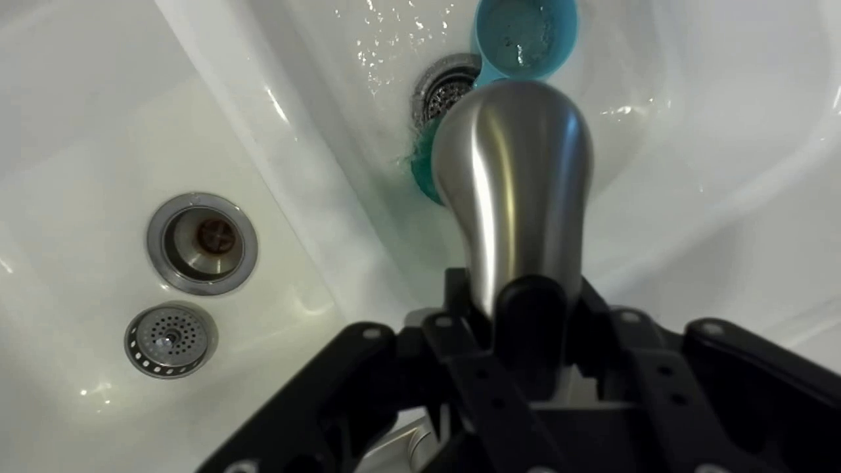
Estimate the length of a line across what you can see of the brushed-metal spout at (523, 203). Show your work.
True size ≈ 6.2 cm
Endpoints: (492, 84), (543, 274)
Size in the image = √((543 − 492)² + (274 − 84)²) = 197 px
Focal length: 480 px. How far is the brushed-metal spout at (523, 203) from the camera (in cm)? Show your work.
Depth = focal length × true size ÷ size in the image = 480 × 6.2 ÷ 197 = 15.1 cm
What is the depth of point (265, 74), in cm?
32.8
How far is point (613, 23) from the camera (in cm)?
50.5
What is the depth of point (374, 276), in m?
0.369
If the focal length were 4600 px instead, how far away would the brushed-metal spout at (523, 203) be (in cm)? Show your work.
Depth = focal length × true size ÷ size in the image = 4600 × 6.2 ÷ 197 = 144.8 cm
